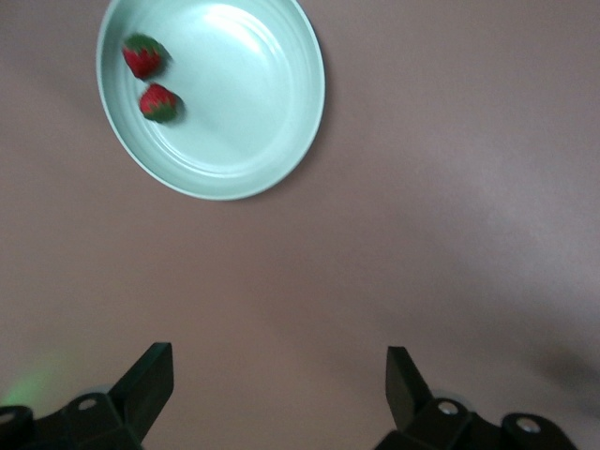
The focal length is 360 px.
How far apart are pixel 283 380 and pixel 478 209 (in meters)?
0.301

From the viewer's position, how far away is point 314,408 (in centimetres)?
46.1

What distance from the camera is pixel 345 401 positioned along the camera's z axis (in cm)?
45.4

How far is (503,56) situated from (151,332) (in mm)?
469

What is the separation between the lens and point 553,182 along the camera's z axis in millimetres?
339

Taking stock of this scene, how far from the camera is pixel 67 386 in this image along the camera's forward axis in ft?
1.596

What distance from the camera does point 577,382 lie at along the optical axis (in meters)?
0.417

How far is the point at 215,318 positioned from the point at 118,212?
0.524ft

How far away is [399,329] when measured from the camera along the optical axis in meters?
0.411

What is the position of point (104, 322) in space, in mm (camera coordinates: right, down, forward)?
(-244, 115, 443)

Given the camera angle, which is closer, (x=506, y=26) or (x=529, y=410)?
(x=506, y=26)

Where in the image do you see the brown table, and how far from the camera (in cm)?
[422,235], 36.9 cm

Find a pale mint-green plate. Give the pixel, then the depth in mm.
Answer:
(213,95), 334 mm

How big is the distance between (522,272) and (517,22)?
0.235 m

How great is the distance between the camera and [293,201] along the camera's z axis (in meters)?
0.368

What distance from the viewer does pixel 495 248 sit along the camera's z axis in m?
0.368

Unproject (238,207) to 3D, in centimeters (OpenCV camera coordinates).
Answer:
(-6.6, -2.2, 37.5)

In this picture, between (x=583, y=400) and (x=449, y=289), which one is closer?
(x=449, y=289)

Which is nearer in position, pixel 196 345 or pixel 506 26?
pixel 506 26
